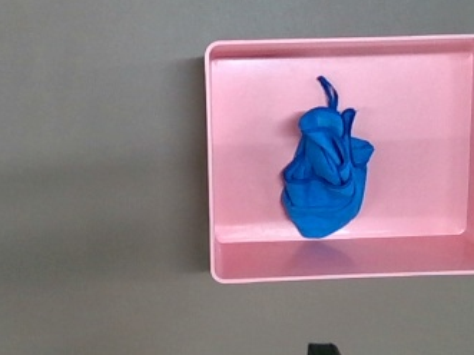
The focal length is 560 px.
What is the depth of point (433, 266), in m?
0.558
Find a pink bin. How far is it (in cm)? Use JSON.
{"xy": [364, 264], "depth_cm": 57.0}
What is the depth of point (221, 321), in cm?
65.6
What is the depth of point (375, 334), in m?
0.658
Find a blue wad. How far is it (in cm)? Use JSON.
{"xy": [322, 173], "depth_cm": 58.1}
